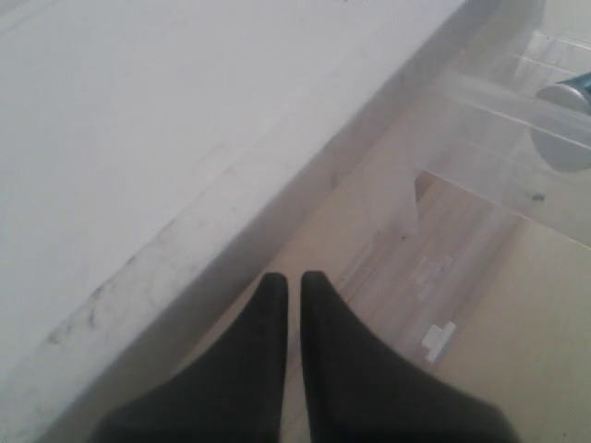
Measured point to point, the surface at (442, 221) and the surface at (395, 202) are 5 cm apart.
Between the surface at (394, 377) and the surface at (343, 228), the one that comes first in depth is the surface at (394, 377).
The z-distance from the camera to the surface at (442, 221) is 23 cm.
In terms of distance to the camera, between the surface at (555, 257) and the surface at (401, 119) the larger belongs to the surface at (555, 257).
